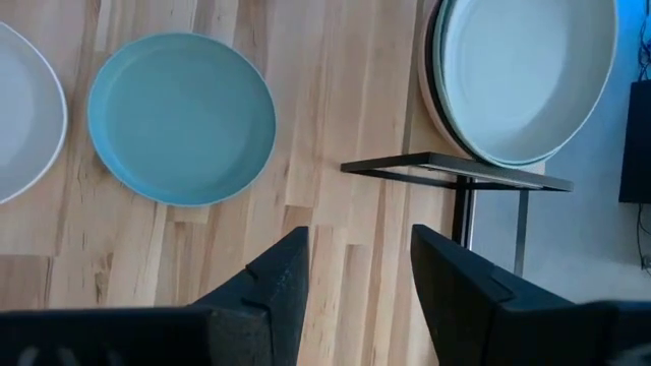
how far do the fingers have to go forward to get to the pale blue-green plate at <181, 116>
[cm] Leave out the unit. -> 27.1
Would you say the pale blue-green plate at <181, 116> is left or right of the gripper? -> left
